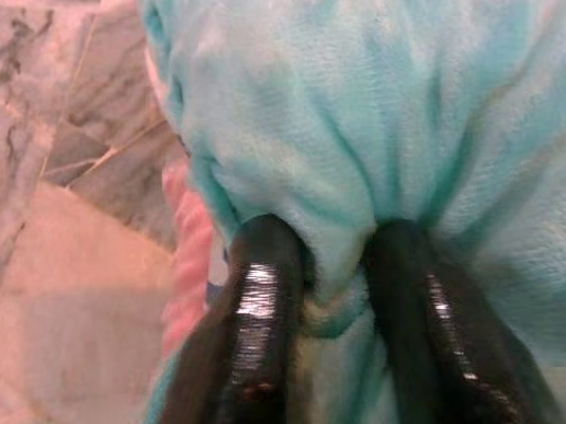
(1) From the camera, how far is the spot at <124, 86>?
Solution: About 0.811 m.
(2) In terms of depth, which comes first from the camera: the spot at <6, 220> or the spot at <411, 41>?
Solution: The spot at <411, 41>.
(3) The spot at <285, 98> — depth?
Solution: About 0.087 m.
